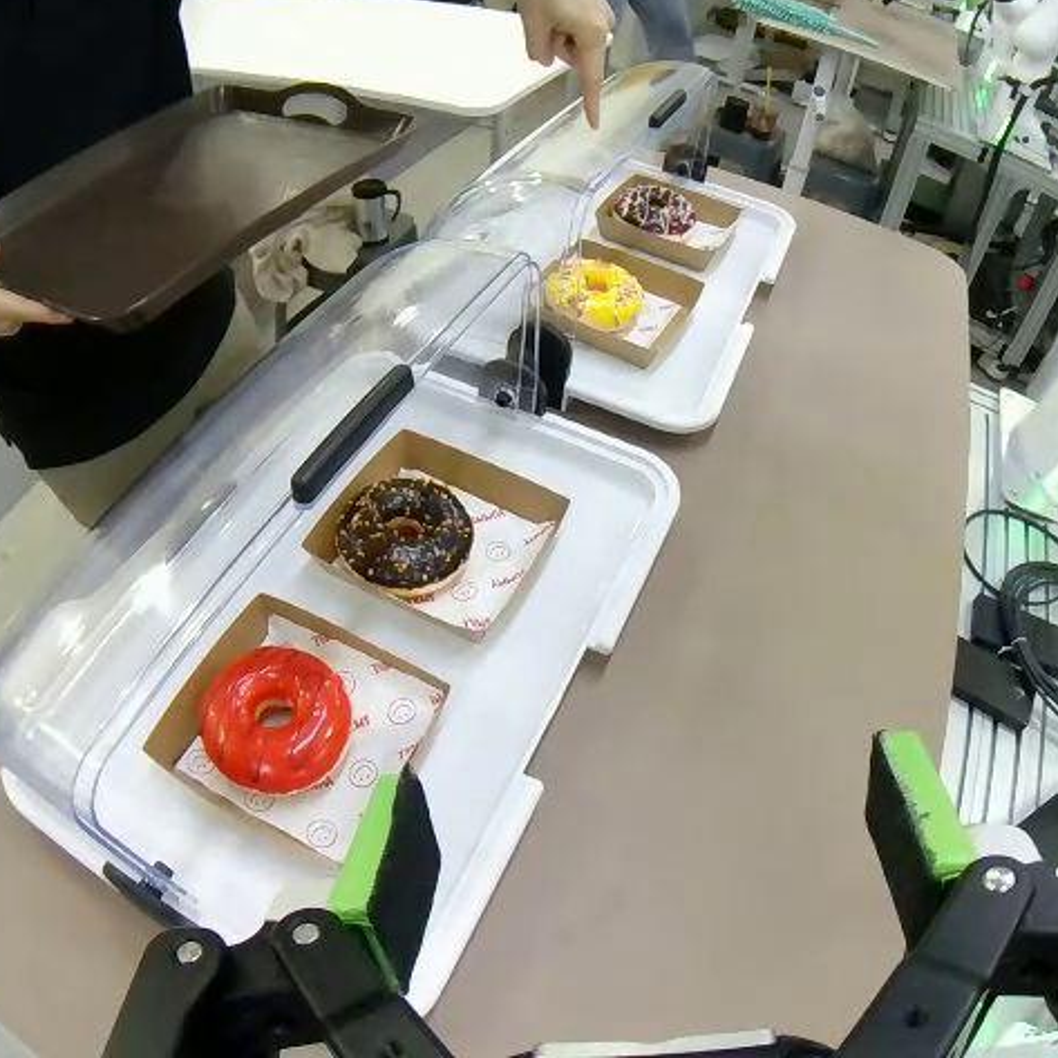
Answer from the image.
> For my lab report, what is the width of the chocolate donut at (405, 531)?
about 8.8 centimeters
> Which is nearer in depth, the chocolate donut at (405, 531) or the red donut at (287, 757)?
the red donut
